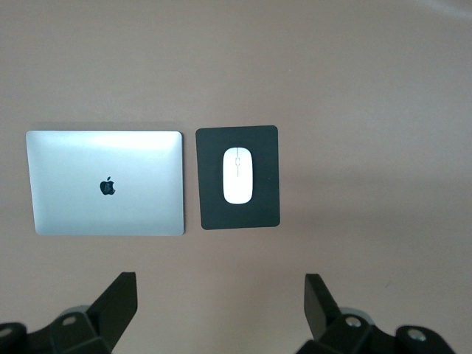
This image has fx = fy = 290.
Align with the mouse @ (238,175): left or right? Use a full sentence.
Compared with the jaws, the mouse @ (238,175) is off to the right.
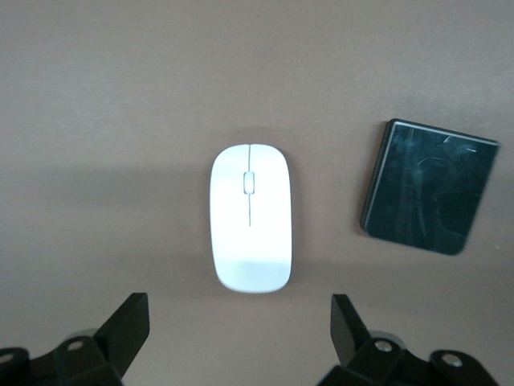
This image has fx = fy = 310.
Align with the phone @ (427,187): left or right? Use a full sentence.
Compared with the jaws, the phone @ (427,187) is off to the right.
